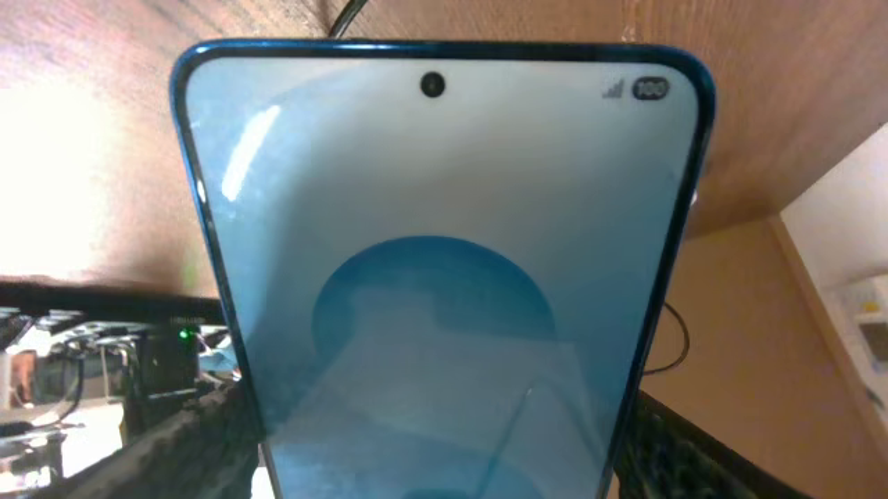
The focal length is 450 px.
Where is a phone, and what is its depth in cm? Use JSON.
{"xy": [441, 185], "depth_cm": 6.6}
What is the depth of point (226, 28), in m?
0.176
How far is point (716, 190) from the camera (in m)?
0.545
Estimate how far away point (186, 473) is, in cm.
7.2
